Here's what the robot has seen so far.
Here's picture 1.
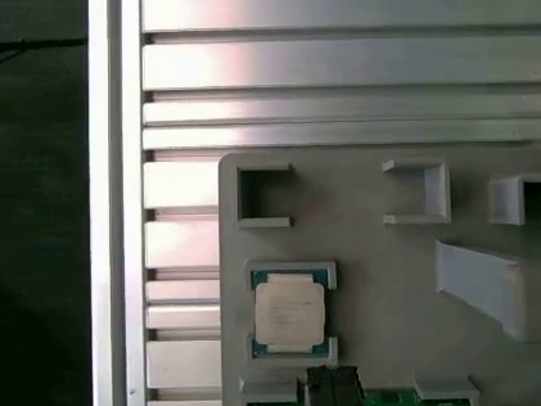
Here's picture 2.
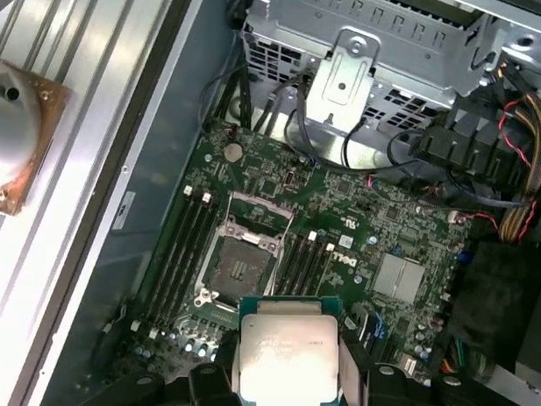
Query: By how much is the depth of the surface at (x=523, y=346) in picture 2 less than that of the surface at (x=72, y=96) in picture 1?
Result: 38.5 in
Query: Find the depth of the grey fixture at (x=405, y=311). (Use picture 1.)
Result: roughly 13.0 in
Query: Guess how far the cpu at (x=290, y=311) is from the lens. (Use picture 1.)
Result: roughly 12.5 in
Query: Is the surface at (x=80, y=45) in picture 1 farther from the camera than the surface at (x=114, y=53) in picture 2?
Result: yes
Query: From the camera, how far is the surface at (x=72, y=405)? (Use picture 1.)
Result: roughly 47.7 in
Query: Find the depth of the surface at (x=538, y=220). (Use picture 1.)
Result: roughly 12.1 in
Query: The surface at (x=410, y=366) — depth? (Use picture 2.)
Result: roughly 13.8 in
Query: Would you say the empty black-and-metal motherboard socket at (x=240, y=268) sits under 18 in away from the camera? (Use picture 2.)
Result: yes
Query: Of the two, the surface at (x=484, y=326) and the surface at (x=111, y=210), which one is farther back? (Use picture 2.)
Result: the surface at (x=484, y=326)
